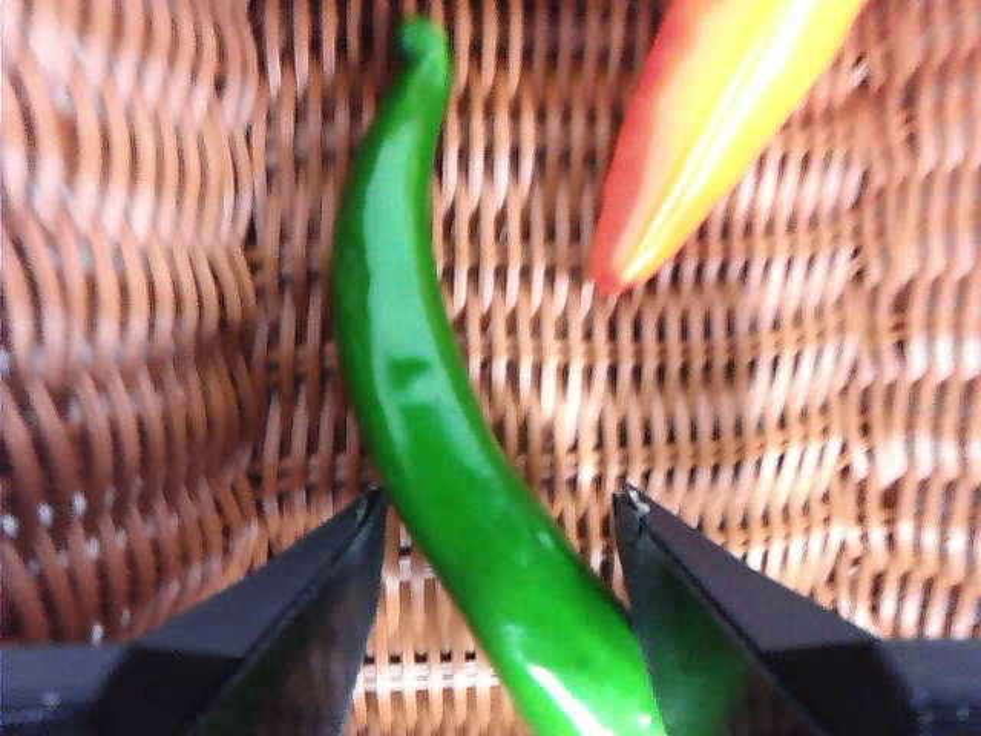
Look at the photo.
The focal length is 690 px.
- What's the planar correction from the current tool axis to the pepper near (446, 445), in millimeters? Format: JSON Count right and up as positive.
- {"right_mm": -10, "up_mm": 17}
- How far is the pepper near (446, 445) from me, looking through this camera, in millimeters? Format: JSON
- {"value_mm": 121}
